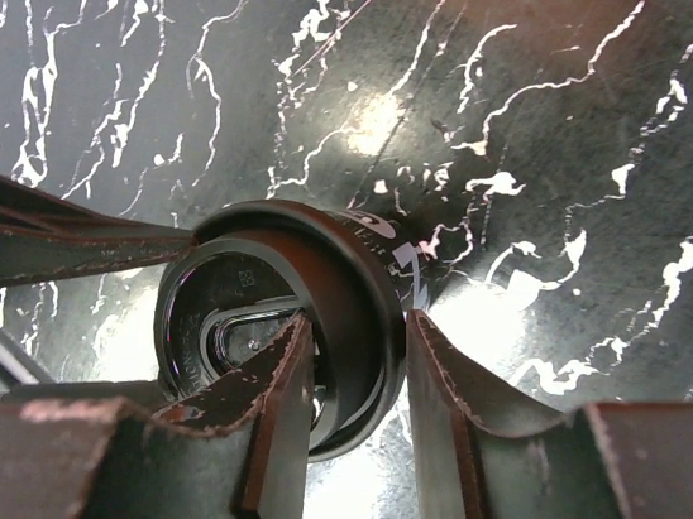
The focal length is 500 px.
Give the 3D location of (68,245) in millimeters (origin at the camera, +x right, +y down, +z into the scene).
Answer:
(-69, -3, 125)

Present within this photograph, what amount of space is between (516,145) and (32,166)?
30.9 cm

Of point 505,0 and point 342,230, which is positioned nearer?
point 342,230

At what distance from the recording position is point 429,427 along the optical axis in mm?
87

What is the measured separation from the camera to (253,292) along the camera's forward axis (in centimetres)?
15.3

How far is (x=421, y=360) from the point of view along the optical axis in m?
0.10

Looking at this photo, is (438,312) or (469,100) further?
(438,312)

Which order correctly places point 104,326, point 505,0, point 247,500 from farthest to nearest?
point 104,326
point 505,0
point 247,500

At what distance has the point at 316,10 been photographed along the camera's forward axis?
0.761 ft

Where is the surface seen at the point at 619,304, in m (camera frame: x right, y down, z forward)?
(0.114, 0.019, 0.202)

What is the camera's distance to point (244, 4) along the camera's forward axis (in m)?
0.25

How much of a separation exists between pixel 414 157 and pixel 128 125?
0.17 metres

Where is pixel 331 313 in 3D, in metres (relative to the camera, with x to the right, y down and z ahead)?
(-0.004, 0.015, 0.136)

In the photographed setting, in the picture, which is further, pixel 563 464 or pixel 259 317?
pixel 259 317

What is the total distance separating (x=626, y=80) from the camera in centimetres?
18.6

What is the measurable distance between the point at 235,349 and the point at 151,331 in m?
0.18

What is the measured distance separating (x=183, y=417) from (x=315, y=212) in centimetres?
8.7

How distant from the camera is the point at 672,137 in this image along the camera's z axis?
0.601ft

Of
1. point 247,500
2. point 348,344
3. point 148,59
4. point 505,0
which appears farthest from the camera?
point 148,59

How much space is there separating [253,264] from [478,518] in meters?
0.11

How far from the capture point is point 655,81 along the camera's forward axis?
0.596ft

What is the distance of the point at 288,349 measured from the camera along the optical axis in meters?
0.11

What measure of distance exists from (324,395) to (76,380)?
290mm
